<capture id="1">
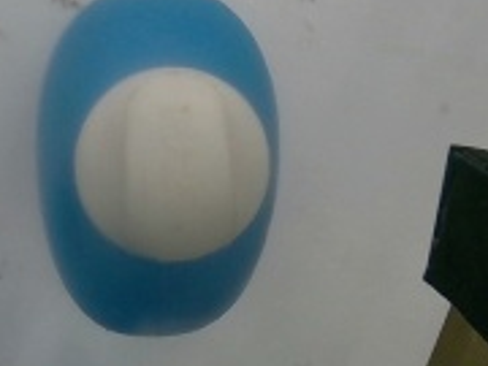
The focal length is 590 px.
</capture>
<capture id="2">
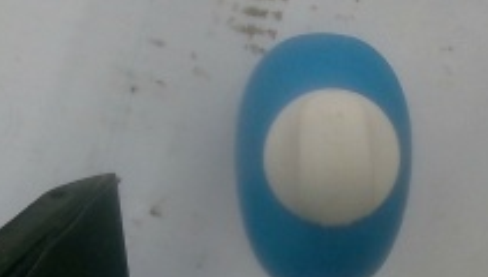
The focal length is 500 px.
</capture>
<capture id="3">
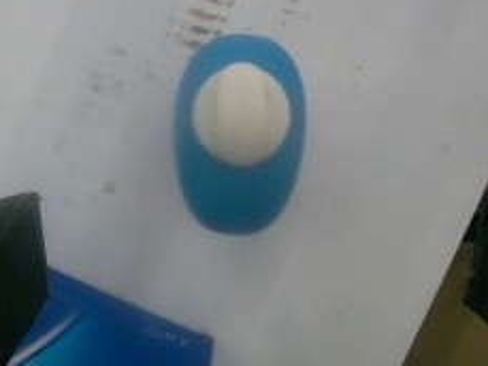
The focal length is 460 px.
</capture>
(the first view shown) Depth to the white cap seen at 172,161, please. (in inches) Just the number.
3.5
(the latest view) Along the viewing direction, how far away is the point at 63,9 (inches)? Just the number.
13.0
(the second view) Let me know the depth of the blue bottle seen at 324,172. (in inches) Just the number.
4.4
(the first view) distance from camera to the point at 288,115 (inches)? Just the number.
11.6
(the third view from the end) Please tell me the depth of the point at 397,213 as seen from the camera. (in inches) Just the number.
12.4
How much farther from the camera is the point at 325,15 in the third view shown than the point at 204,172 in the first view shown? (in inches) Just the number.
9.7
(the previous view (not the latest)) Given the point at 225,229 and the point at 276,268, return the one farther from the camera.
point at 225,229
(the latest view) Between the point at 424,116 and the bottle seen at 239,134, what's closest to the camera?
bottle seen at 239,134
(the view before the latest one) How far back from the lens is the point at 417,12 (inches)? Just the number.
11.6
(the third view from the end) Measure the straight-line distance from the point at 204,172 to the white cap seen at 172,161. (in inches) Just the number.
0.2
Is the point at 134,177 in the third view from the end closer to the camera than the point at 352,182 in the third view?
yes
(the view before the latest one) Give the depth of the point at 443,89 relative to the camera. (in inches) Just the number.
11.6
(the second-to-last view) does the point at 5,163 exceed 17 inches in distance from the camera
no
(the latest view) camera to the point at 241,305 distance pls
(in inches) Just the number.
13.9
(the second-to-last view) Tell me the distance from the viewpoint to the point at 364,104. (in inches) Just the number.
4.4
